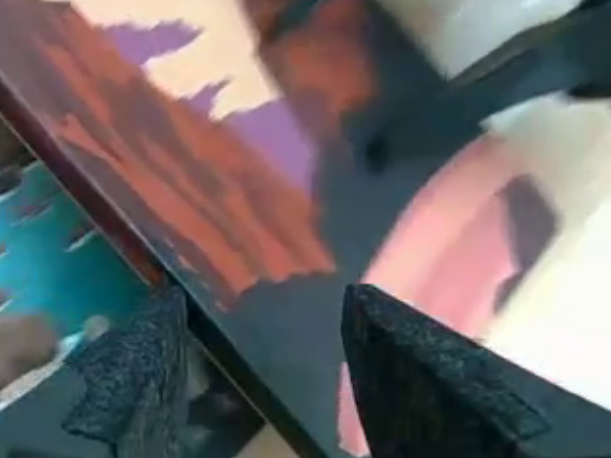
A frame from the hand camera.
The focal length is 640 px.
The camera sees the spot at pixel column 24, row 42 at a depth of 0.131 m.
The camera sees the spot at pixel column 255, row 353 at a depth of 0.139 m.
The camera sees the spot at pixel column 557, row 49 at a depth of 0.177 m.
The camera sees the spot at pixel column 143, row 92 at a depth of 0.144 m.
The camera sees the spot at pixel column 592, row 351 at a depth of 0.241 m.
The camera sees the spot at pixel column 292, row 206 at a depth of 0.160 m.
